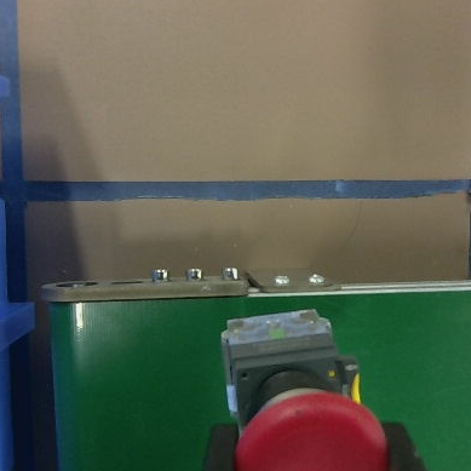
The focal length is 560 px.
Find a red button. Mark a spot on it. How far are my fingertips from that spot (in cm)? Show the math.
Where the fingertips would meet: at (306, 460), depth ≈ 16.0 cm
Red button: at (311, 455), depth ≈ 13.5 cm
Forward = object depth - fingertip depth = 13.5 - 16.0 = -2.5 cm
Right of the fingertips ≈ -0.1 cm
Down from the fingertips ≈ -1.0 cm
Straight-line distance = √(forward² + right² + down²) = √((-2.5)² + (-0.1)² + (-1.0)²) = 2.7 cm
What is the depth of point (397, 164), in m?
0.301
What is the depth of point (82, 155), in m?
0.282
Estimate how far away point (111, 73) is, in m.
0.281
